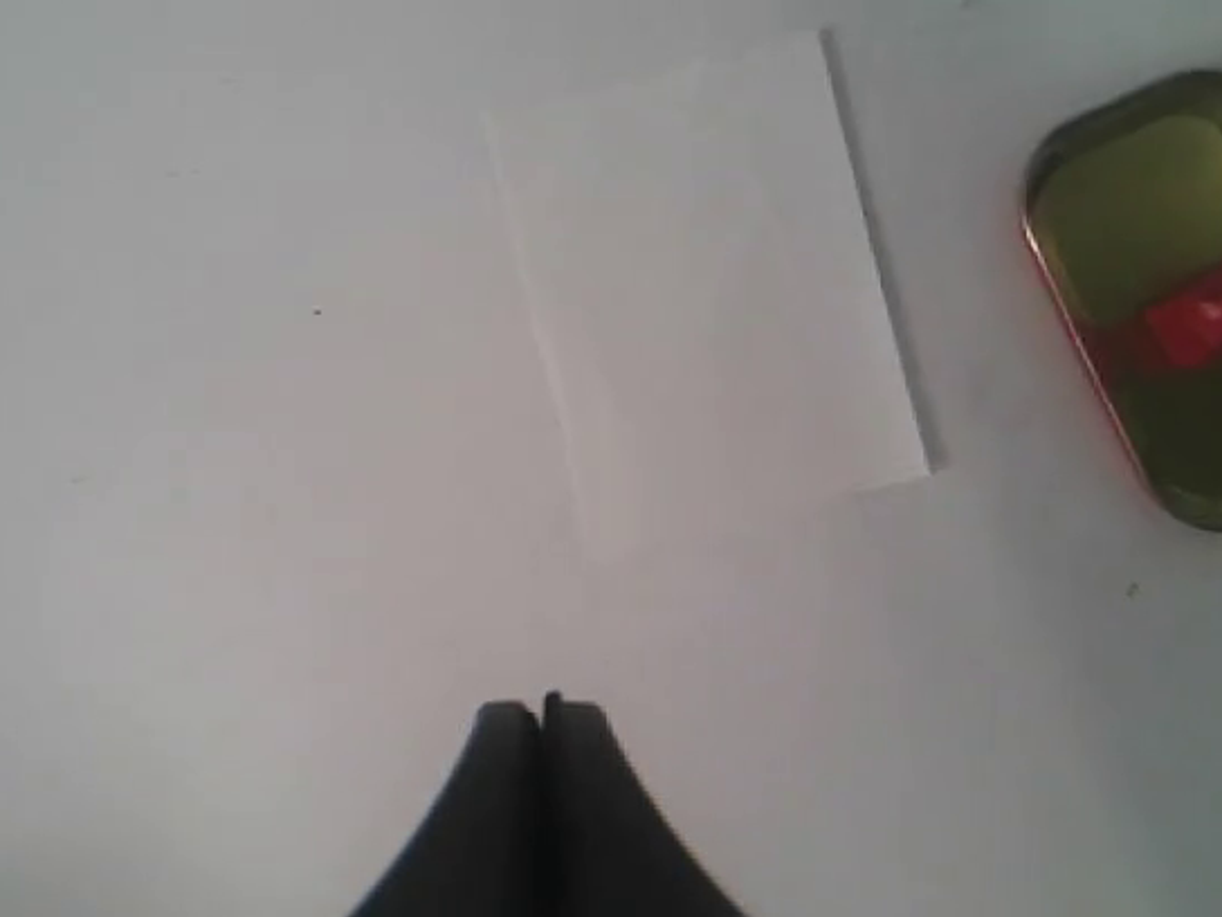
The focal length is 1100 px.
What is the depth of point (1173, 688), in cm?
33.4
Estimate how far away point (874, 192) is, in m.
0.34
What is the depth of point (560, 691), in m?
0.34
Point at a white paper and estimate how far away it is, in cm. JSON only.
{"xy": [715, 327], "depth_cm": 34.1}
